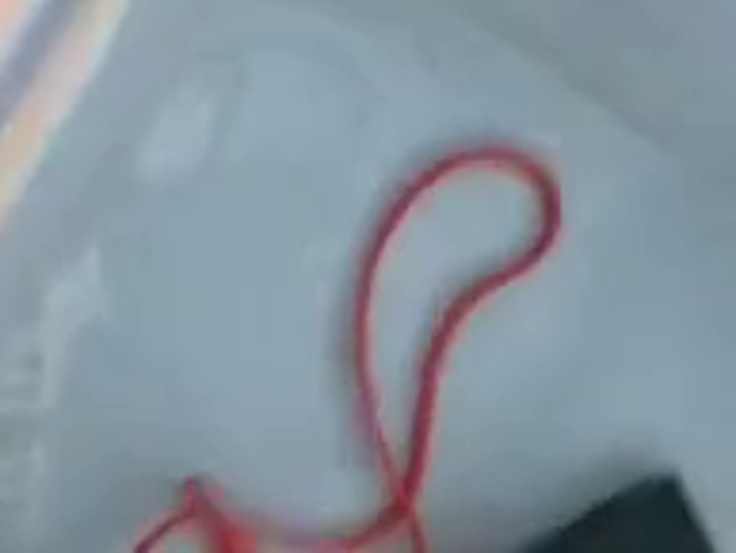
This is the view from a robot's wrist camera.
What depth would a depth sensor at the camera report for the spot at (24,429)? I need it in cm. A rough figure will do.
19 cm
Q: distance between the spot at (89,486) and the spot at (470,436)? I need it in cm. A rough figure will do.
6 cm
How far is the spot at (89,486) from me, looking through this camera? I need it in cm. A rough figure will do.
20 cm
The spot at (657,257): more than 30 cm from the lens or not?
nope
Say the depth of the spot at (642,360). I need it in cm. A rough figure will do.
21 cm
